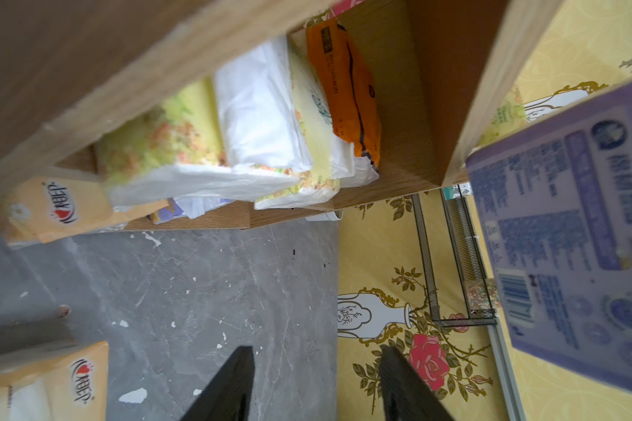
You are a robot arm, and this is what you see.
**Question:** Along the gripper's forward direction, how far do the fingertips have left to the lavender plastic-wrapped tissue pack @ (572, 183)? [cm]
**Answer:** Still 5.7 cm.

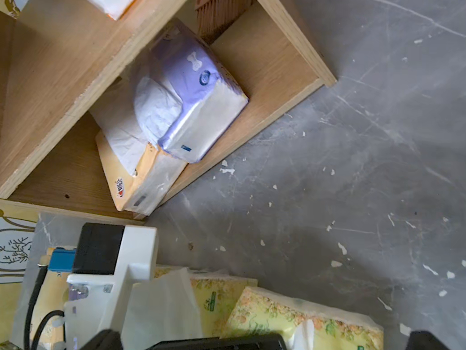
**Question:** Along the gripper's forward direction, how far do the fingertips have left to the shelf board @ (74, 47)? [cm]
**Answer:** Still 21.4 cm.

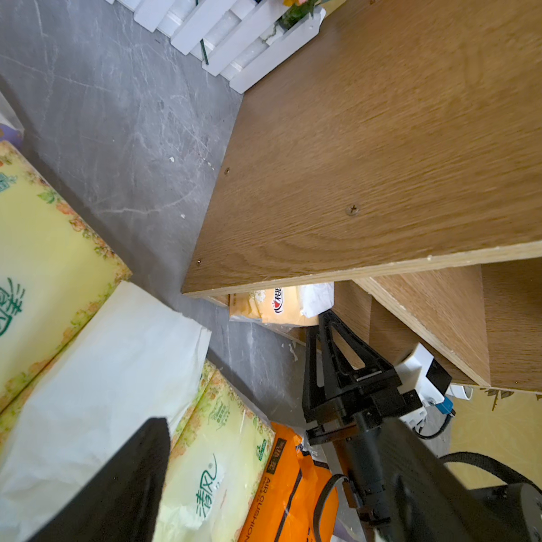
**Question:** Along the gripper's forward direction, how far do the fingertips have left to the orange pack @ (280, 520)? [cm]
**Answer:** Still 5.9 cm.

